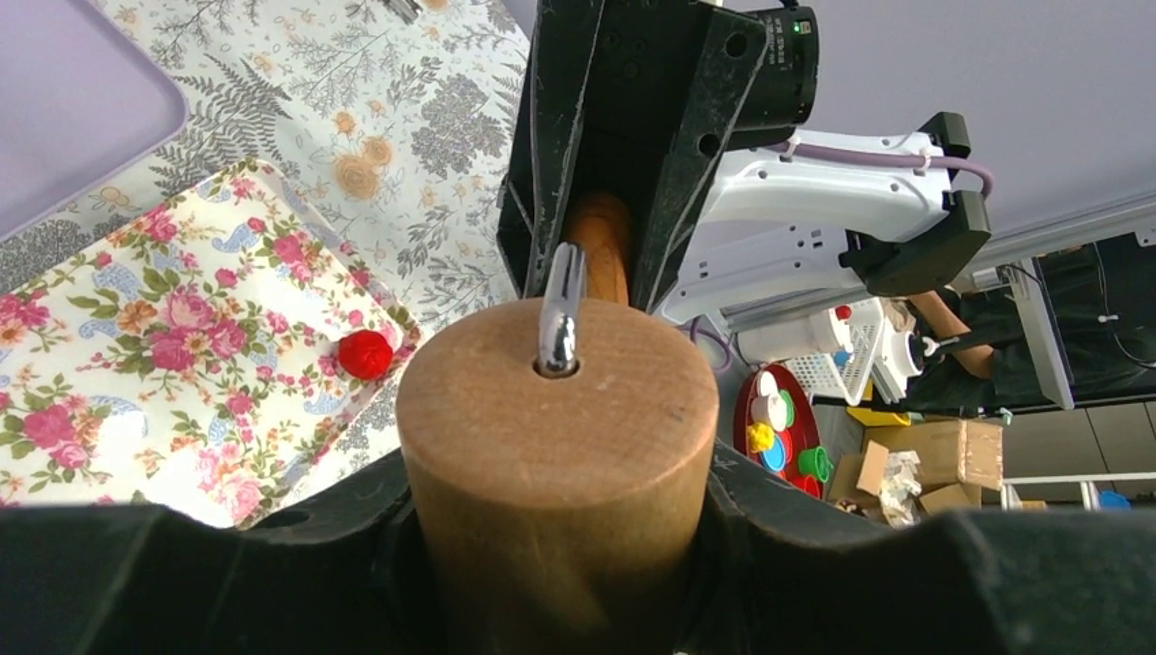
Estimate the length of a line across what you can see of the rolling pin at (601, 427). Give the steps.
Real span ≈ 3.5 cm
Edge pixels: (398, 427), (715, 427)
Apparent span = 715 - 398 = 317 px
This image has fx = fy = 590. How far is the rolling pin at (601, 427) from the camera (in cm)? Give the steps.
Depth = focal length * real span / apparent span = 590 * 3.5 / 317 = 6.5 cm
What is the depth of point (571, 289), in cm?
8.1
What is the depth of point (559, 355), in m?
0.070
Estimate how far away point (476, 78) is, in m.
0.707
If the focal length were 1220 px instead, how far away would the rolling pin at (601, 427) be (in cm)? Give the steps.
Depth = focal length * real span / apparent span = 1220 * 3.5 / 317 = 13.5 cm
